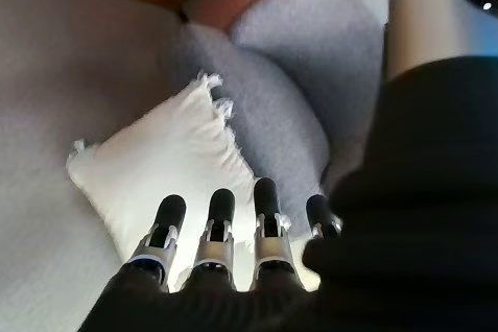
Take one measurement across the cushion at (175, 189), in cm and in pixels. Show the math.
Real span ≈ 32.5 cm
Edge pixels: (108, 227), (239, 154)
Span in pixels = √((239 − 108)² + (227 − 154)²) = 150 px
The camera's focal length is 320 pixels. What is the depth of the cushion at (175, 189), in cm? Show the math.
Distance from the camera = focal length × real span / span in pixels = 320 × 32.5 / 150 = 69.3 cm
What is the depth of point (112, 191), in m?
0.697
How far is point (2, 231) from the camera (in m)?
0.605
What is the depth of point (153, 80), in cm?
119.7
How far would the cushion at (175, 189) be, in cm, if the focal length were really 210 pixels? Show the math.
Distance from the camera = focal length × real span / span in pixels = 210 × 32.5 / 150 = 45.5 cm
